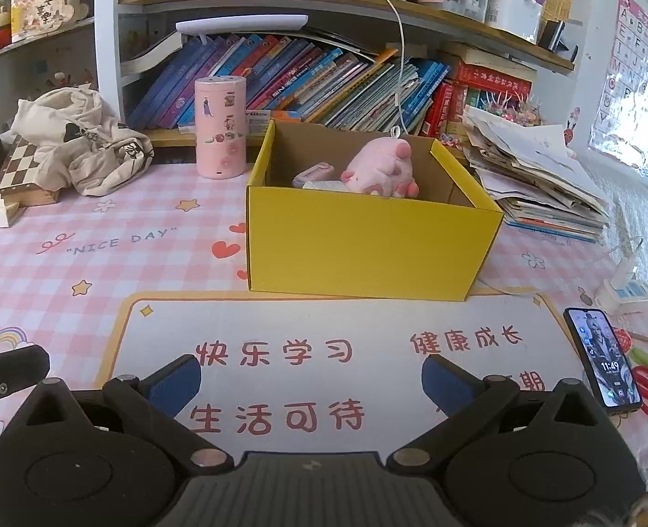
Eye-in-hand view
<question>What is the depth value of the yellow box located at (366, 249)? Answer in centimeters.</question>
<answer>Close to 32.2 cm.</answer>
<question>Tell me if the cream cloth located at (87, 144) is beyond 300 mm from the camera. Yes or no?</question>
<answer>Yes.</answer>
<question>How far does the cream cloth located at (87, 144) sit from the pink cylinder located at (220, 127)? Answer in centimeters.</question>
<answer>My estimate is 24.1 cm.</answer>
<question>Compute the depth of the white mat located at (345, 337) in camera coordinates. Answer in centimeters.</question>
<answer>The depth is 31.9 cm.</answer>
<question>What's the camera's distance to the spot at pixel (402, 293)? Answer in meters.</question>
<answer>0.361 m.</answer>
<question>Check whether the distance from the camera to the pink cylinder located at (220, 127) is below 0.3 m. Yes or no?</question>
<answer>No.</answer>
